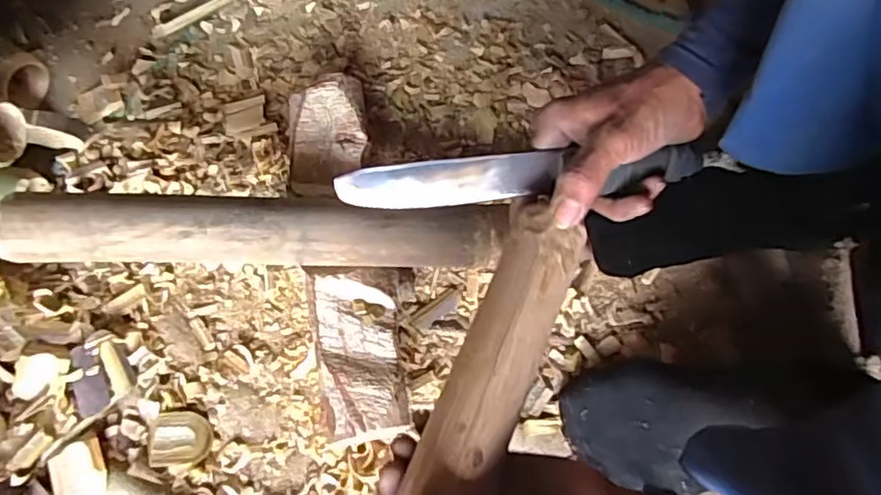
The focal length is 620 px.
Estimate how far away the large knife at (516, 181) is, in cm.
43.9
